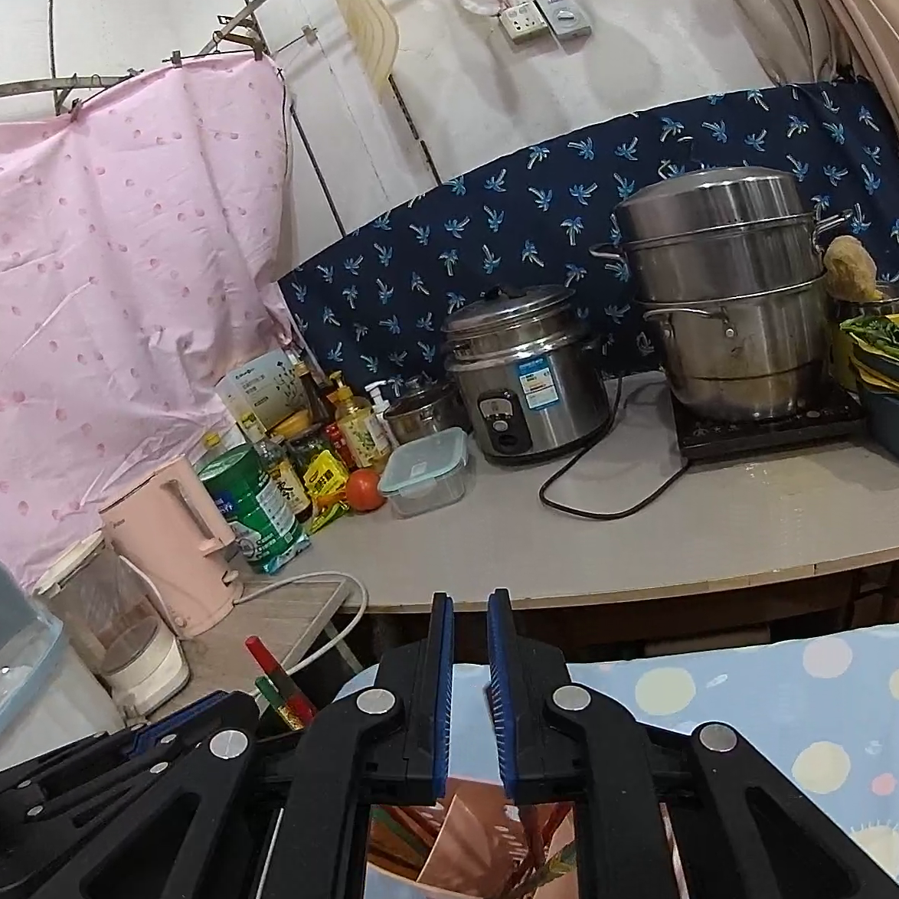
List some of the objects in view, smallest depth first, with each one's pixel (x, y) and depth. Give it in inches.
1. stainless steel steamer pot: [724, 232], 16.5 in
2. stainless steel steamer pot: [762, 355], 18.8 in
3. pink electric kettle: [167, 524], 23.1 in
4. silver rice cooker: [521, 361], 27.0 in
5. clear plastic container: [428, 473], 29.0 in
6. green can: [268, 534], 29.7 in
7. red tomato: [362, 494], 33.1 in

